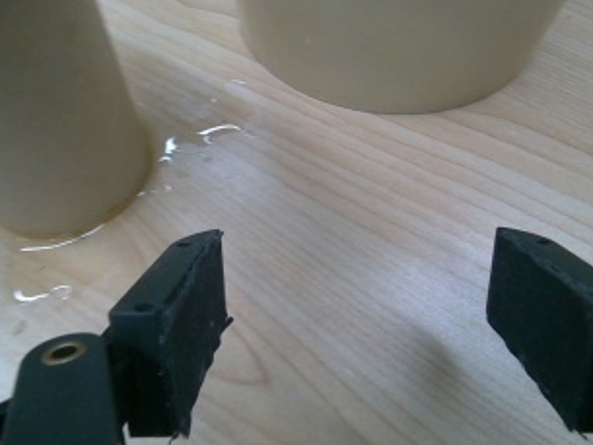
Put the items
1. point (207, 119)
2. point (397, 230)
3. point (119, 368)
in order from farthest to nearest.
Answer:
point (207, 119)
point (397, 230)
point (119, 368)

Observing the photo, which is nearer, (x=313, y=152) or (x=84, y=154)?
(x=84, y=154)

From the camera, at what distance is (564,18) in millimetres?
187

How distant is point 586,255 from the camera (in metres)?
0.13

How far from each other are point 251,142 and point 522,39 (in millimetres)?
103

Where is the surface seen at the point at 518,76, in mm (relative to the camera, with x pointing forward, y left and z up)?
(169, -92, 60)

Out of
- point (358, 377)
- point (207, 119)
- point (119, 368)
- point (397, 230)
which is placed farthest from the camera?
point (207, 119)

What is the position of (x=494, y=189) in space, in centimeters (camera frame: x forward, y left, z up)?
(14.3, -6.9, 1.1)

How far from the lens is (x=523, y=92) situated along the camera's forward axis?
0.541 ft

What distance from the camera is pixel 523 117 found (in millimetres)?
158

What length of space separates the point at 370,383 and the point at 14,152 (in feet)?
0.35

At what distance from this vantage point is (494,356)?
0.379 feet

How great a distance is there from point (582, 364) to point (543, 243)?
0.090 ft

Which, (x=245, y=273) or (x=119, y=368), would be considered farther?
(x=245, y=273)

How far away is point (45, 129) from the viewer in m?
0.10

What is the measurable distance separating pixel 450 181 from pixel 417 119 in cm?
3.0

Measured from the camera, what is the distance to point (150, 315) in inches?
2.47

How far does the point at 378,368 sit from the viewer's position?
11.6 centimetres

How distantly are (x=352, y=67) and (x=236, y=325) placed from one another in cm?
9.4

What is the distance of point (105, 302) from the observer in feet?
0.42

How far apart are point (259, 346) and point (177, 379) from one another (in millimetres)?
55

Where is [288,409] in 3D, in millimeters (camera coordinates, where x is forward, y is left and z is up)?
(111, 2, -49)

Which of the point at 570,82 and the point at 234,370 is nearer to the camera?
the point at 234,370
